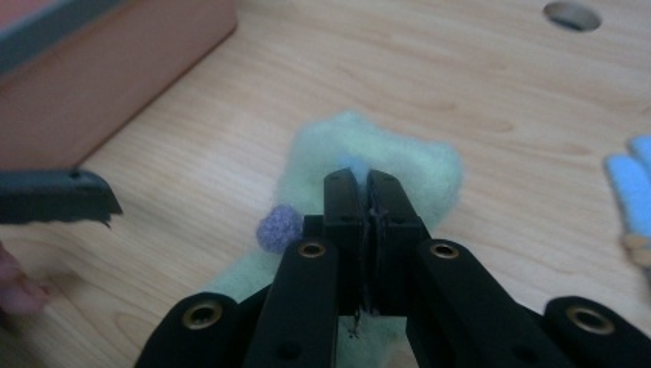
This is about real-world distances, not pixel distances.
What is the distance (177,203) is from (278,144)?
0.245 ft

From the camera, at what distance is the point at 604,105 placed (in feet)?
0.815

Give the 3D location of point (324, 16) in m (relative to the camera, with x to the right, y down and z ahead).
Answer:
(0.000, -0.157, 0.311)

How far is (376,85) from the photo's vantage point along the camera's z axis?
0.855 feet

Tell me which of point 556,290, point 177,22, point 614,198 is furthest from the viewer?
point 177,22

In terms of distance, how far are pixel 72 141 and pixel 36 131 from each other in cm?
2.3

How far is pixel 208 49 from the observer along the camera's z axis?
0.276 metres

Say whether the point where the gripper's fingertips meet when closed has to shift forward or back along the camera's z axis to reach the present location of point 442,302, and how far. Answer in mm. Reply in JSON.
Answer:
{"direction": "back", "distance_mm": 57}

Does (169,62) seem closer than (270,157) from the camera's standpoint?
No

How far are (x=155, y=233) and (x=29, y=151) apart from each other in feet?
0.271

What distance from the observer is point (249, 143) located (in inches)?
9.05

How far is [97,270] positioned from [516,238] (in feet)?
0.779

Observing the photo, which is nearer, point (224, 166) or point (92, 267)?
point (92, 267)

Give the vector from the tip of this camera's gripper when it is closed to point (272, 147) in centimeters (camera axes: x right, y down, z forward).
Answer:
(-4.4, -3.1, 11.5)

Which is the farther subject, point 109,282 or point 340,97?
point 340,97

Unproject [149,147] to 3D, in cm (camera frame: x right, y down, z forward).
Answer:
(-12.0, -2.4, 22.8)

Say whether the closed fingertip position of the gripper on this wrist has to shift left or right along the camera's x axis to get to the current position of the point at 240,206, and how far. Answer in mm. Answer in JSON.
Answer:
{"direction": "left", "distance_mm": 60}

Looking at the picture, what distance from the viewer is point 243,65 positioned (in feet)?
0.896

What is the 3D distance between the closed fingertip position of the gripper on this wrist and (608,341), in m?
0.073

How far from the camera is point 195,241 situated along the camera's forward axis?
0.630 ft

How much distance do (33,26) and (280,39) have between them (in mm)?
174

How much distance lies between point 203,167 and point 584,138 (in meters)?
0.262

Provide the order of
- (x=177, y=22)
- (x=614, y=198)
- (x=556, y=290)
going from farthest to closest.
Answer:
(x=177, y=22) > (x=614, y=198) > (x=556, y=290)

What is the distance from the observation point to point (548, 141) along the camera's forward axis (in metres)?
0.230

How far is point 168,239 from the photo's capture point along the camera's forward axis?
192mm

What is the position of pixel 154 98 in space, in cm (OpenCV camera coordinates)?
(-13.0, -6.4, 25.2)

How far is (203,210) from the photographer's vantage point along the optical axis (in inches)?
7.96
